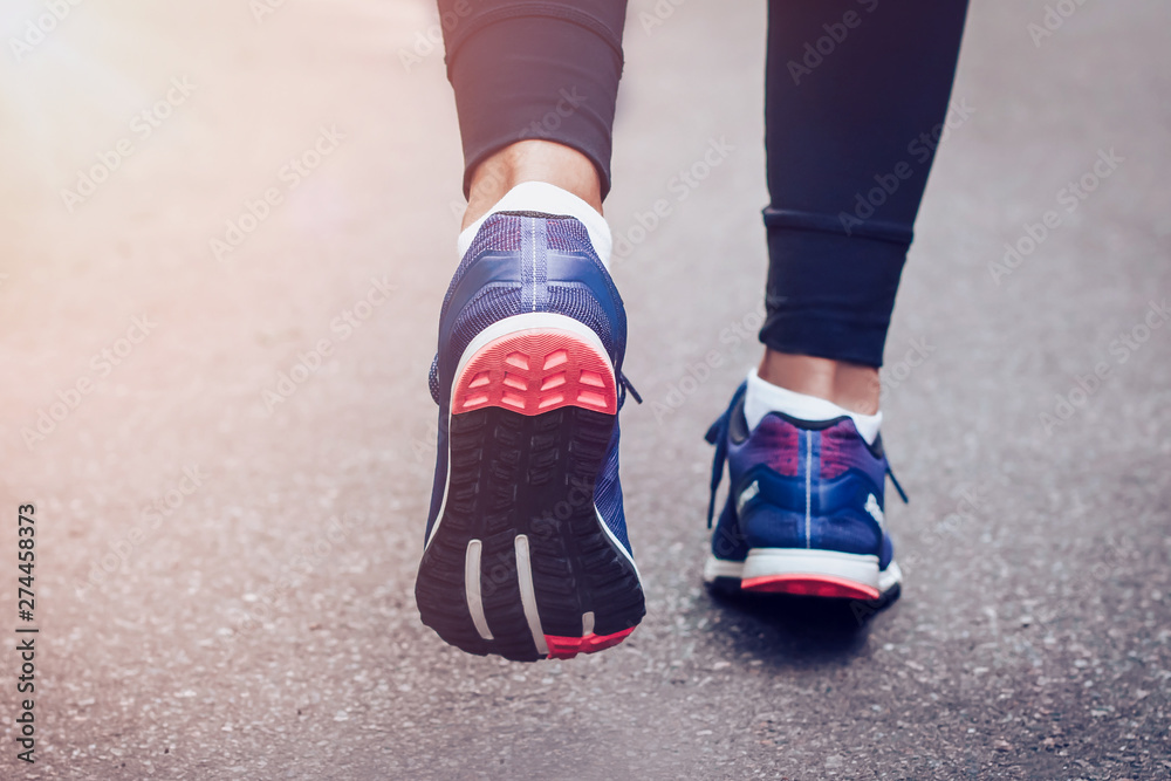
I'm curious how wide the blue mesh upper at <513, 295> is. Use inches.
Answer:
~3 inches.
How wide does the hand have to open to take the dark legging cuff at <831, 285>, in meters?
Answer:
~0.08 meters.
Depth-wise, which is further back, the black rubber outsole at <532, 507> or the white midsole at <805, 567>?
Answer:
The white midsole.
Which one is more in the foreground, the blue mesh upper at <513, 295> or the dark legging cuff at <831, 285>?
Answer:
The blue mesh upper.
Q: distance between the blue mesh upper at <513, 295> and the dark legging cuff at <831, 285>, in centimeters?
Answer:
~27 centimeters.
